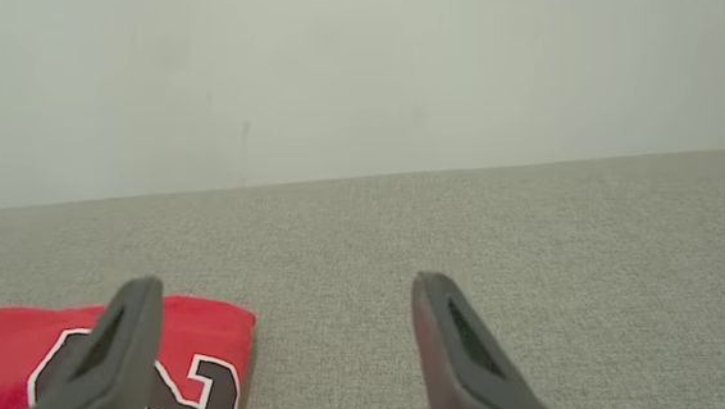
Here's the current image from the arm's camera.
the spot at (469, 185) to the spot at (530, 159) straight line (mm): 252
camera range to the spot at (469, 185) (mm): 452
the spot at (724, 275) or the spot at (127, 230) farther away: spot at (127, 230)
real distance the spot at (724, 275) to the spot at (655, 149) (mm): 383
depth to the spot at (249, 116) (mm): 669
